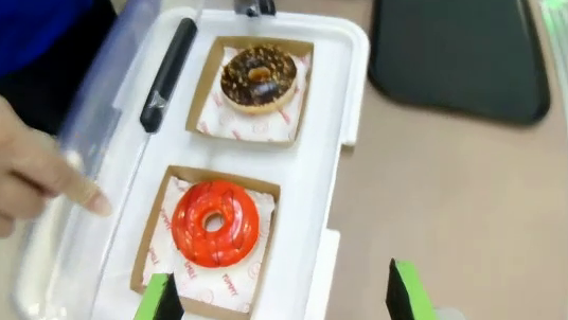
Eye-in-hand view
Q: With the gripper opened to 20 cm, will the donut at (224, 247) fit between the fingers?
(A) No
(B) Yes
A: B
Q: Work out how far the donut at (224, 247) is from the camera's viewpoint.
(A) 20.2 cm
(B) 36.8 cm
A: B
